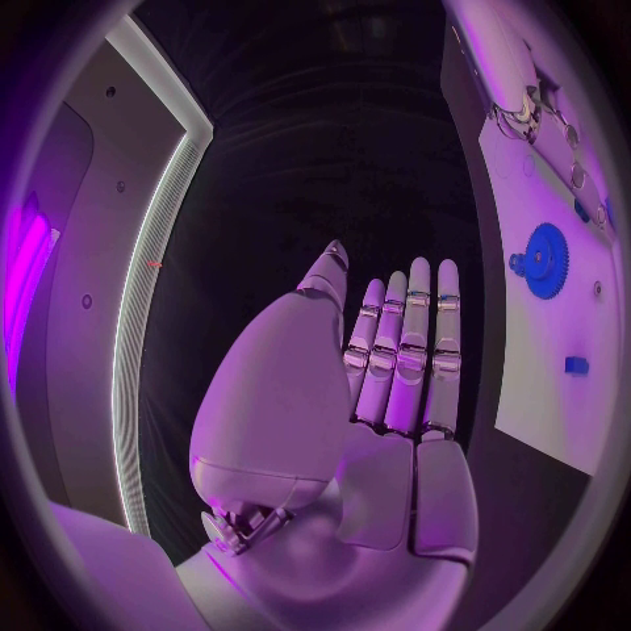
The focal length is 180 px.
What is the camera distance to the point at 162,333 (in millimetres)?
842

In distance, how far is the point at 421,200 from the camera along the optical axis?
0.558 metres

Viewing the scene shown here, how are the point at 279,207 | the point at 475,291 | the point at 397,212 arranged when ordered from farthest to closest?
the point at 279,207
the point at 397,212
the point at 475,291

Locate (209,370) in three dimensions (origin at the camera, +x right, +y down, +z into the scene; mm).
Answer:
(-481, 192, 693)

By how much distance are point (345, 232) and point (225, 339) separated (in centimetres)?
58.7

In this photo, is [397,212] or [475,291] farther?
[397,212]

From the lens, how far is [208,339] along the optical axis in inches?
28.23

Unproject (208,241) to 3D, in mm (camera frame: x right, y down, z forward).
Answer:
(-589, -320, 820)

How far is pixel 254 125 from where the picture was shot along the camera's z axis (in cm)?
90.9

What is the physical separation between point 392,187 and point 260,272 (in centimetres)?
58.8

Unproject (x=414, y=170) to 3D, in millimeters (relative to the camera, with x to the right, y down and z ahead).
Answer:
(395, -480, 580)

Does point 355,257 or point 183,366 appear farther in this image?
point 183,366

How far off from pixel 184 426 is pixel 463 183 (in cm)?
158.2

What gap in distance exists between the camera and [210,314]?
73.3 cm

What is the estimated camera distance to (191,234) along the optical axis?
0.884m

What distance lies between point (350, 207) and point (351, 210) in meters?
0.017

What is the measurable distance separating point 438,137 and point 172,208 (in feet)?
5.467

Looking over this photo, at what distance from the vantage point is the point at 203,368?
70.5 cm

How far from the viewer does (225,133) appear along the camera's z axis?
1.010 meters

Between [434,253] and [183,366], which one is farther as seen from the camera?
[183,366]

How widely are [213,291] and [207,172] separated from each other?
807mm

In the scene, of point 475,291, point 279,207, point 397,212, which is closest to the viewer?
point 475,291

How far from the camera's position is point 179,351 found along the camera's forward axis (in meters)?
0.771
